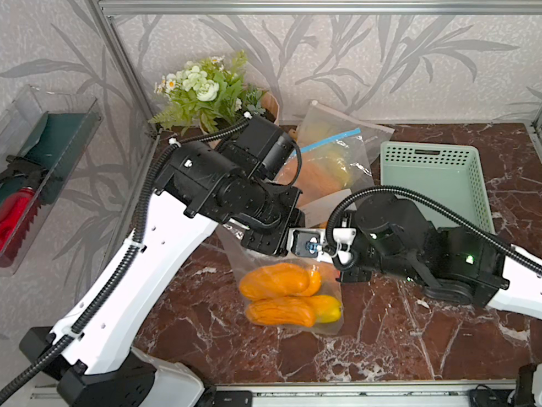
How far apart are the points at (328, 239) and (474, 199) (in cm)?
64.4
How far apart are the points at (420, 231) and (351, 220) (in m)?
0.11
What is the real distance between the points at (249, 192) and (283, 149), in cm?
7.7
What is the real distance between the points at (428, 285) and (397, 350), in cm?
43.9
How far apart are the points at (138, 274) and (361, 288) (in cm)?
59.7
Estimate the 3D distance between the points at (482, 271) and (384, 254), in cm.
11.1
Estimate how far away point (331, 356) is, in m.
0.82
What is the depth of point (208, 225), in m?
0.43
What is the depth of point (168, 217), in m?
0.41
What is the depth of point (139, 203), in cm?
41.8
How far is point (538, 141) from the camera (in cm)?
122.7
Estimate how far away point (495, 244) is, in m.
0.45
